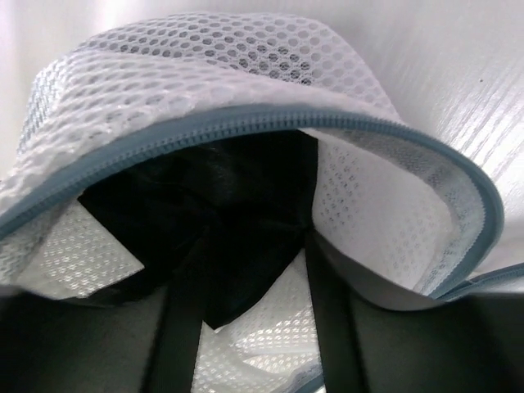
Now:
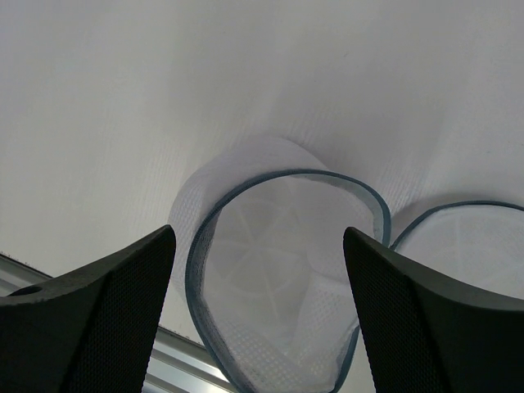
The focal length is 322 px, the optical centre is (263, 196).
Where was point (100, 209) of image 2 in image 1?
hidden
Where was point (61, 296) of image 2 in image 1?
on the gripper
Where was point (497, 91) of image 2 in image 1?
out of view
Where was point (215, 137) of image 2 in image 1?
hidden
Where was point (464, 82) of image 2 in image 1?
out of view
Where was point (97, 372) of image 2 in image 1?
on the gripper
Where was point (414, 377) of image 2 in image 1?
on the gripper
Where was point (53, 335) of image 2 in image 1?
on the gripper
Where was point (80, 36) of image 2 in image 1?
out of view
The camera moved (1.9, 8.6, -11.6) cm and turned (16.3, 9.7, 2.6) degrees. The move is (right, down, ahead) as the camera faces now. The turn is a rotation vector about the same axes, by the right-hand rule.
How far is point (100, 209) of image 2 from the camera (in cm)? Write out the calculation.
Match in image 1: hidden, so can't triangulate
Depth: about 31.1 cm
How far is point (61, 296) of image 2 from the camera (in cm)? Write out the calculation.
Match in image 1: it moves with the camera, so can't triangulate
Depth: about 7.0 cm
